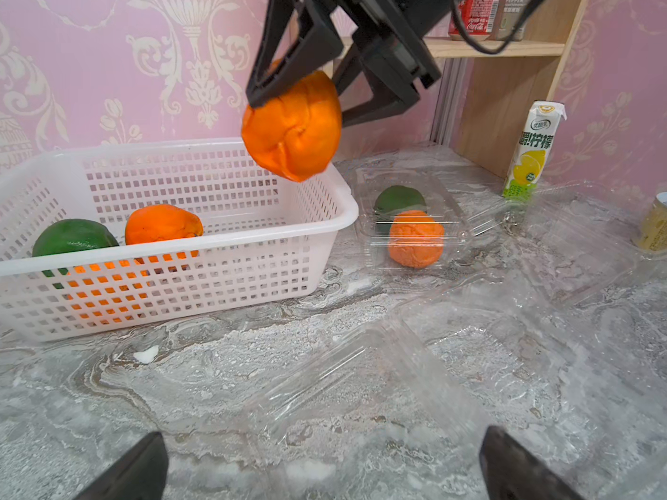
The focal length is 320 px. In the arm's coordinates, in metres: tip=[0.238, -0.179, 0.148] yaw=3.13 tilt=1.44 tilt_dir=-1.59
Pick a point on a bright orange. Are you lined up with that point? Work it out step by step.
Bright orange: pixel (416, 237)
Going straight down, the gripper lands: below the image
Offset right in the image ≈ 0.108 m
Offset up in the image ≈ 0.267 m
Image right, in the arm's axes = (cos(yaw), sin(yaw)) = (cos(3.13), sin(3.13)) = (-1.000, 0.012)
Image up, in the arm's axes = (-sin(yaw), cos(yaw)) = (-0.012, -1.000)
Move = offset right × image right + offset up × image up = 0.108 × (-1.000, 0.012) + 0.267 × (-0.012, -1.000) = (-0.111, -0.266) m
New position = tip + move = (0.238, -0.179) + (-0.111, -0.266) = (0.127, -0.445) m
Distance to move = √((-0.111)² + (-0.266)²) = 0.288 m
Lined up (within 0.02 m)? 0.288 ≥ 0.02, so no
